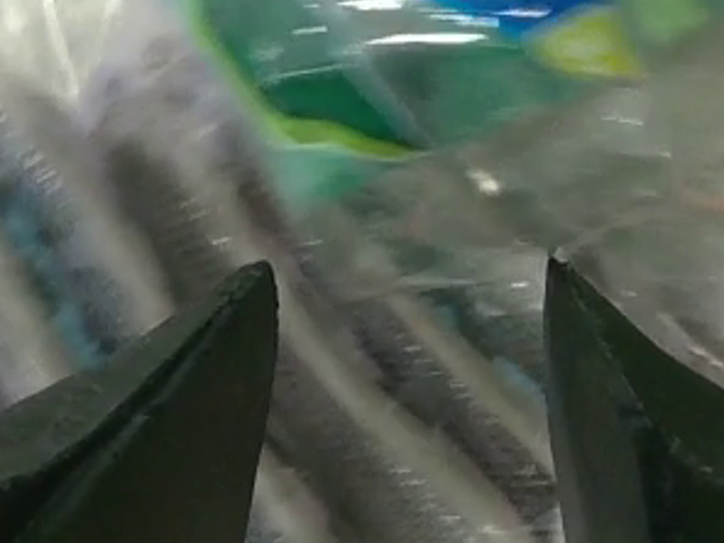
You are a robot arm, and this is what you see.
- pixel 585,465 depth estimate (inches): 4
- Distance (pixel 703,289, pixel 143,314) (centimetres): 10
